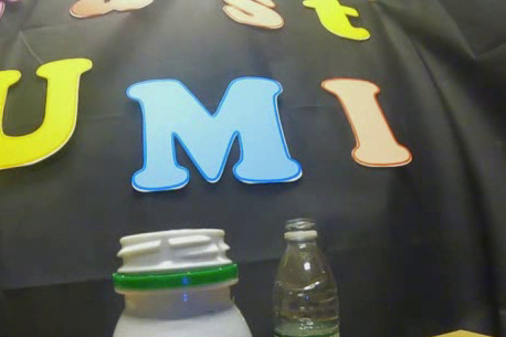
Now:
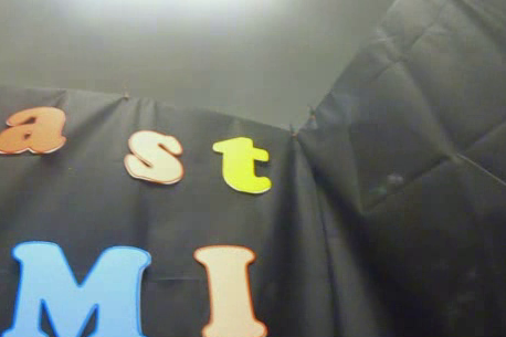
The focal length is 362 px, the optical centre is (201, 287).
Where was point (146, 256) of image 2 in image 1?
[276, 85]
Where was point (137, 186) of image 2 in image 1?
[244, 30]
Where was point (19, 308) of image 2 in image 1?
[147, 147]
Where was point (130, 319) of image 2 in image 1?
[276, 144]
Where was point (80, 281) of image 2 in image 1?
[212, 110]
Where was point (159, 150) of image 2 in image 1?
[254, 3]
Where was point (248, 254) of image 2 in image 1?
[372, 87]
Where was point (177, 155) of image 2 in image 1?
[272, 7]
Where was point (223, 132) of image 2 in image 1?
out of view
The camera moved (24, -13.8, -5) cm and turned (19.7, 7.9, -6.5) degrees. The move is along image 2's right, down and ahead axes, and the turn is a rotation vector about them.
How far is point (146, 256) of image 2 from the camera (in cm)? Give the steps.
Match in image 1: (276, 85)
Lens distortion: too large to triangulate
Depth by eye: about 88.4 cm
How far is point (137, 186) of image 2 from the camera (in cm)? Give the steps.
Match in image 1: (244, 30)
Lens distortion: too large to triangulate
Depth by eye: about 95.9 cm
